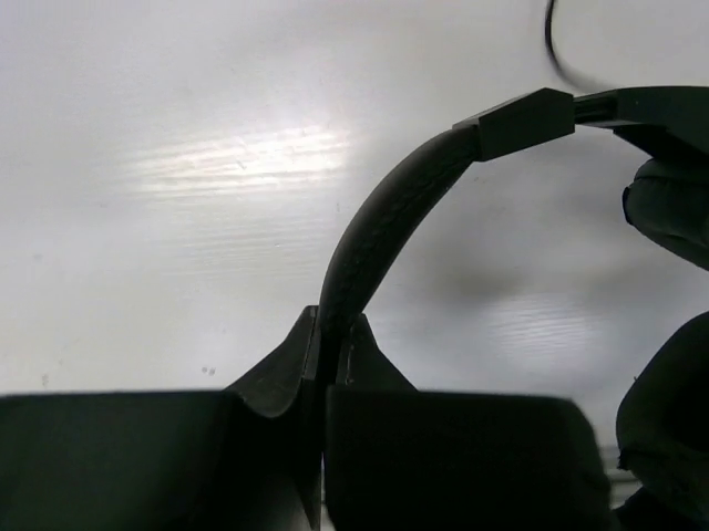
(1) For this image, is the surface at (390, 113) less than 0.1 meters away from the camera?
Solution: no
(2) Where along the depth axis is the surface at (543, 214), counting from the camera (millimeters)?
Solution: That's 275 millimeters.
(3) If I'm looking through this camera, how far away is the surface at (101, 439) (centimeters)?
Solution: I'd estimate 3.2 centimeters.
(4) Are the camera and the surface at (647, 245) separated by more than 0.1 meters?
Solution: yes
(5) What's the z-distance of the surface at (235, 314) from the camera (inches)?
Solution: The camera is 11.6 inches from the surface at (235, 314).
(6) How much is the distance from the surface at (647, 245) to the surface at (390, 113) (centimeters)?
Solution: They're about 18.5 centimeters apart.
